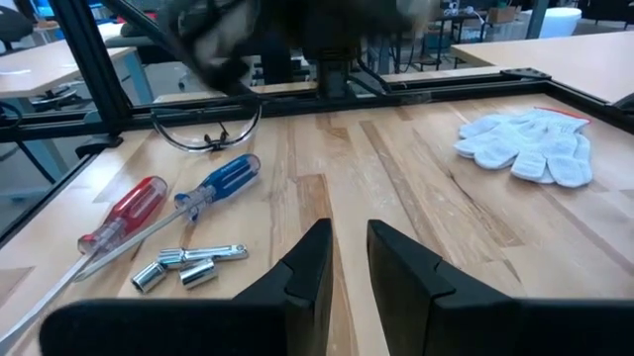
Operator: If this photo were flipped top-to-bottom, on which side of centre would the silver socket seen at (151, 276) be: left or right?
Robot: left
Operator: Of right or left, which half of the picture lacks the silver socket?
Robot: right
